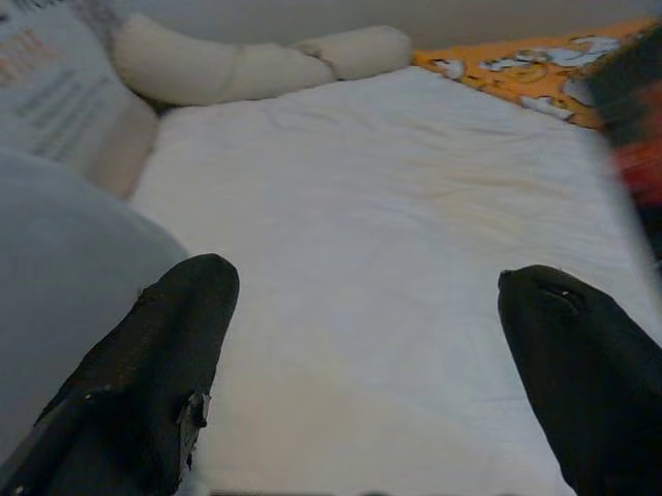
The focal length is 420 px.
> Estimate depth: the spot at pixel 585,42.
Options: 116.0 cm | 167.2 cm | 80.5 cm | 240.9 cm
116.0 cm
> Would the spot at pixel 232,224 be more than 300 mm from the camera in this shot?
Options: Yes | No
Yes
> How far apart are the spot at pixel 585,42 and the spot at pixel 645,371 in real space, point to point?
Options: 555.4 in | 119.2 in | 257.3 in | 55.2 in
55.2 in
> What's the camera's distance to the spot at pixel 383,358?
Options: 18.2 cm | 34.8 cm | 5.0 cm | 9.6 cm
34.8 cm
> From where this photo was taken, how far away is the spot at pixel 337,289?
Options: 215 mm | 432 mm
432 mm
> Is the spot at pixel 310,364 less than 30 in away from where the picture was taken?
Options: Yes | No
Yes
